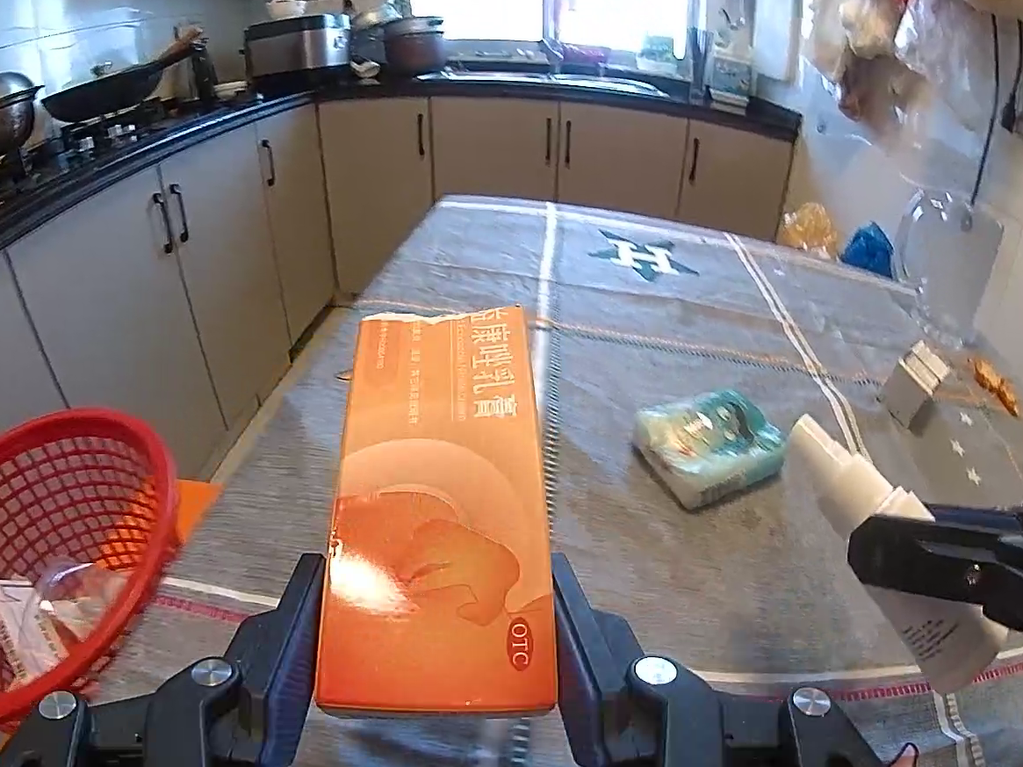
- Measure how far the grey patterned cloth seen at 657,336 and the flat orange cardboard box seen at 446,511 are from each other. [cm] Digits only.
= 29.6
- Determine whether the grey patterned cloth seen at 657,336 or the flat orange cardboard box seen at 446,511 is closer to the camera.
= flat orange cardboard box
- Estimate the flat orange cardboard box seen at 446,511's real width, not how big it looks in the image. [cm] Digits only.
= 4.5
